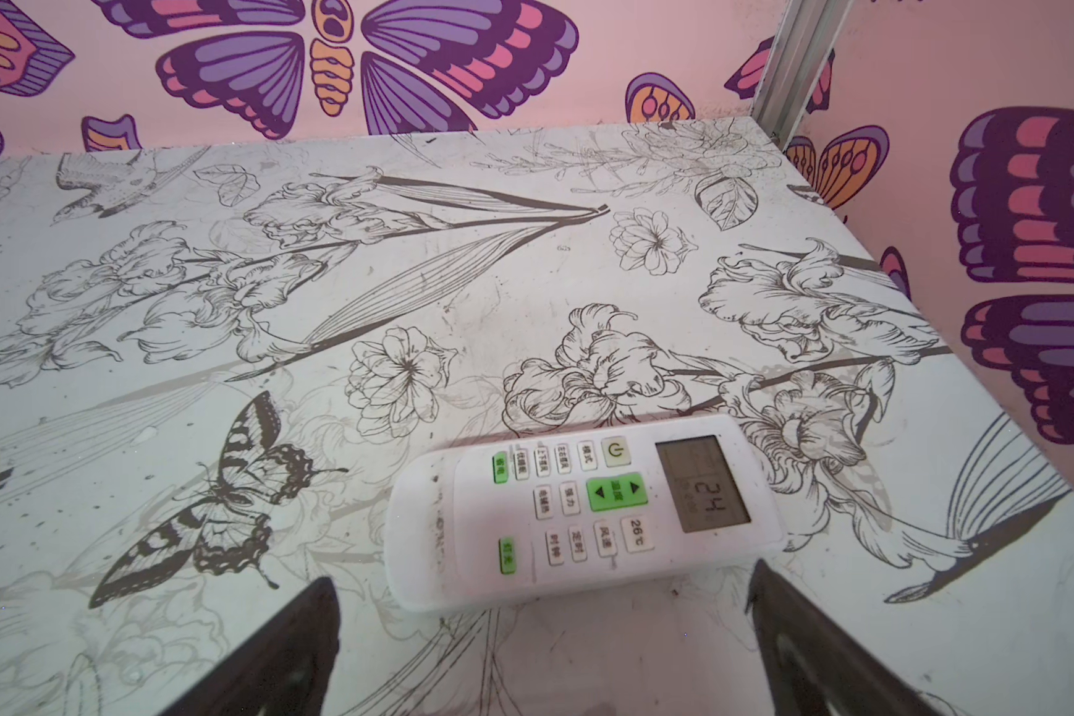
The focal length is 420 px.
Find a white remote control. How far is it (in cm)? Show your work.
Position in the image: (536, 516)
Edges: (384, 540), (766, 482)
Size in the image = sqrt((766 - 384)**2 + (540 - 482)**2) = 386 px
Physical size ~ 14.7 cm
Distance from the camera = focal length * physical size / size in the image = 420 * 14.7 / 386 = 16.0 cm
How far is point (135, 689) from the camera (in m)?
0.139
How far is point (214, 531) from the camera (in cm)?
16.8
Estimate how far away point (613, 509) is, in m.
0.156
